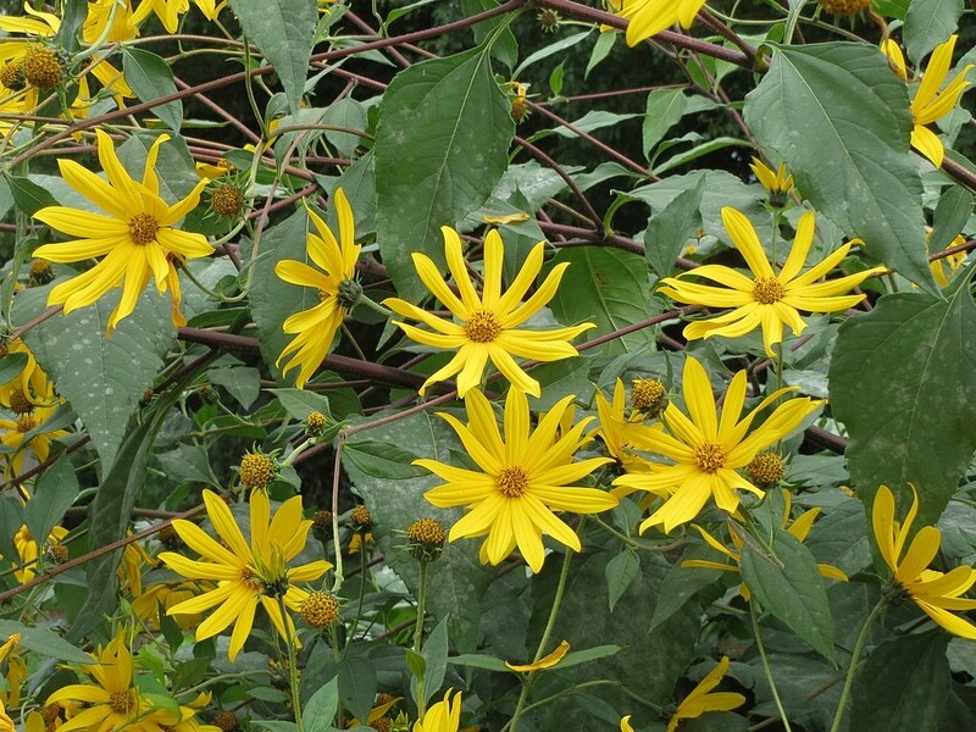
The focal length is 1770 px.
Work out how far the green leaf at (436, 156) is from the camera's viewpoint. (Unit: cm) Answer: 66.1 centimeters
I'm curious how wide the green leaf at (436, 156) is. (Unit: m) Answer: 0.048 meters
